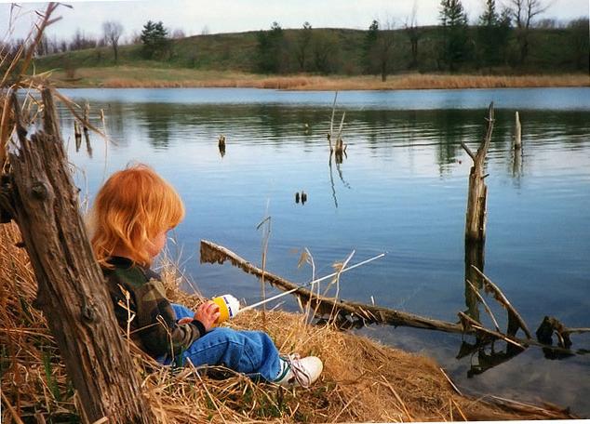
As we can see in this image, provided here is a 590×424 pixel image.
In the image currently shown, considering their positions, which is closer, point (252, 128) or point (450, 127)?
point (252, 128)

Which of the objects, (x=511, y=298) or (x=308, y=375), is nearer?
(x=308, y=375)

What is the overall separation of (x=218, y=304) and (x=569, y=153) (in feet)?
5.74

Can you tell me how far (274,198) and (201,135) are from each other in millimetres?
452

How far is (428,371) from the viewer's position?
3682mm

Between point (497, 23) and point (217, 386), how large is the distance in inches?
70.4

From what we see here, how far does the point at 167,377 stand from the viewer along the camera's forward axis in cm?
227

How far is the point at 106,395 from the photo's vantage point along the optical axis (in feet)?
6.11

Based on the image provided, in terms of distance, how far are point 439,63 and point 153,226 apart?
1.47 meters

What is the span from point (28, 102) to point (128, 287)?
34.8 inches

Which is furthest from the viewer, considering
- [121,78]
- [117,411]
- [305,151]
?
[305,151]

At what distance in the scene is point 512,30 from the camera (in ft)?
9.13

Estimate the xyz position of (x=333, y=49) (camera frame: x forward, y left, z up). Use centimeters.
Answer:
(290, -16, 67)

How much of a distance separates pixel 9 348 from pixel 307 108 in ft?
5.88

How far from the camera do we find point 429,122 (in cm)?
344

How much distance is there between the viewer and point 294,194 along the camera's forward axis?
3240 mm

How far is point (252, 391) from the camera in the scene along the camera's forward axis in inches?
95.0

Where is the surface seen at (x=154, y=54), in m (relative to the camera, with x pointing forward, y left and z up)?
(2.79, 0.56, 0.63)

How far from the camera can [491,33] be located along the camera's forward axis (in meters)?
2.85

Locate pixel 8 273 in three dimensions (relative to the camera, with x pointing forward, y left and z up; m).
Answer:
(2.45, 1.00, -0.22)

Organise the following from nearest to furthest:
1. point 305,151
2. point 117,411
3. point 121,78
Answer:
1. point 117,411
2. point 121,78
3. point 305,151

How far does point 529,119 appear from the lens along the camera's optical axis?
3459mm

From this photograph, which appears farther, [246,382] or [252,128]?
[252,128]
